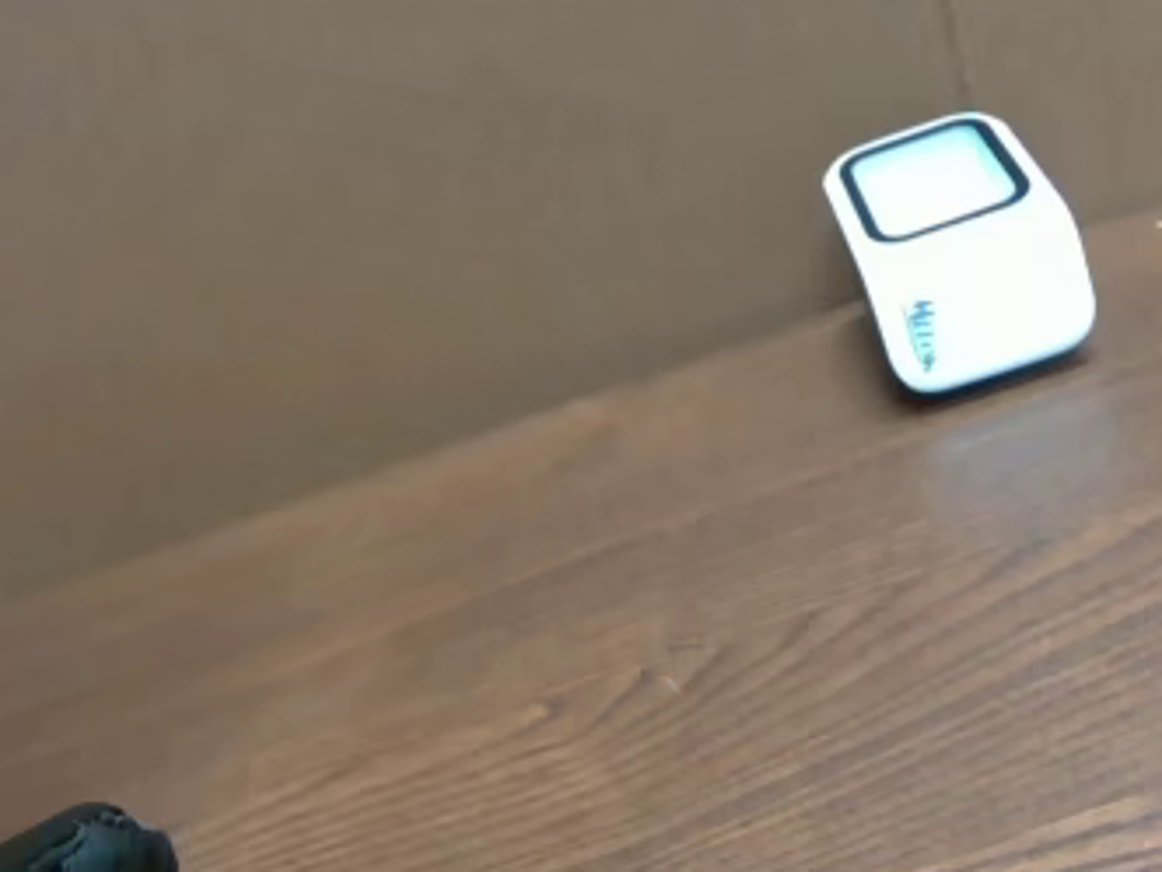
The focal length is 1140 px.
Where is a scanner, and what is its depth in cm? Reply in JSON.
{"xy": [967, 257], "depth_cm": 47.3}
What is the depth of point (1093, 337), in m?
0.506
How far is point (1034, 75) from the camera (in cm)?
58.2
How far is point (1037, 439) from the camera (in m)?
0.452
